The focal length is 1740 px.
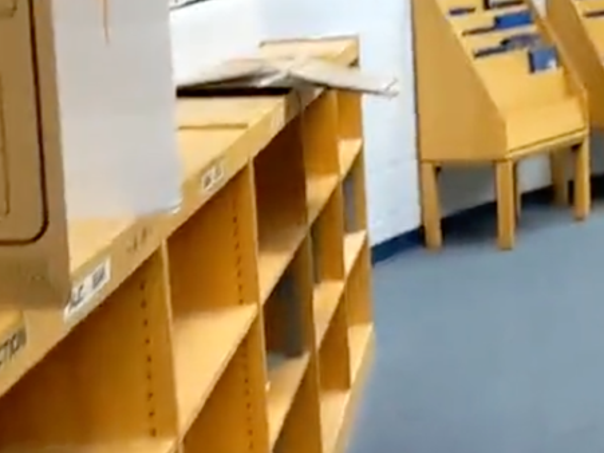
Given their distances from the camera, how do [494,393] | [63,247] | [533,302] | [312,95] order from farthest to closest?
[533,302]
[494,393]
[312,95]
[63,247]

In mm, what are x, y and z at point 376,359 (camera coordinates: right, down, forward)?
(219, 388, 5073)

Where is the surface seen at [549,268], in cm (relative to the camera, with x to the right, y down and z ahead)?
(89, 15, 626)

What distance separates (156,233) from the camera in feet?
6.76

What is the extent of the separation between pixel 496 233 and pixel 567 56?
3.18 ft

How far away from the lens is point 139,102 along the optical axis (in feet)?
6.27

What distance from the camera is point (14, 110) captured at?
58.0 inches

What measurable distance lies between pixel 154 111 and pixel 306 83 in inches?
58.1

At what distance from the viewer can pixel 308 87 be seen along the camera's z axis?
11.6 ft

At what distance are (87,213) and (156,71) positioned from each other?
184mm

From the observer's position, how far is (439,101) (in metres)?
6.65

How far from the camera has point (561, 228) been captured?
702 centimetres

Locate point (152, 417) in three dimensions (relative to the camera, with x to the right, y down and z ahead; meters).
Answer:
(-0.19, 0.24, 2.21)

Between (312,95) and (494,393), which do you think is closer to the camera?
(312,95)

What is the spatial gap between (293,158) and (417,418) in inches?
36.5

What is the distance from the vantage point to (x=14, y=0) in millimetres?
1464

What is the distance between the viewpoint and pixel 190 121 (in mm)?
2951

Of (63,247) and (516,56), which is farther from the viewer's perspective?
(516,56)

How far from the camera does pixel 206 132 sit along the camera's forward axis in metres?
2.78

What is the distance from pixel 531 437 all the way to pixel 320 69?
1.17 metres

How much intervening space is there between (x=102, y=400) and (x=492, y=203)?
534cm

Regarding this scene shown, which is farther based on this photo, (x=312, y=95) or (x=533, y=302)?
(x=533, y=302)

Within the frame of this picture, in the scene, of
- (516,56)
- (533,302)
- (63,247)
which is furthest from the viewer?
(516,56)
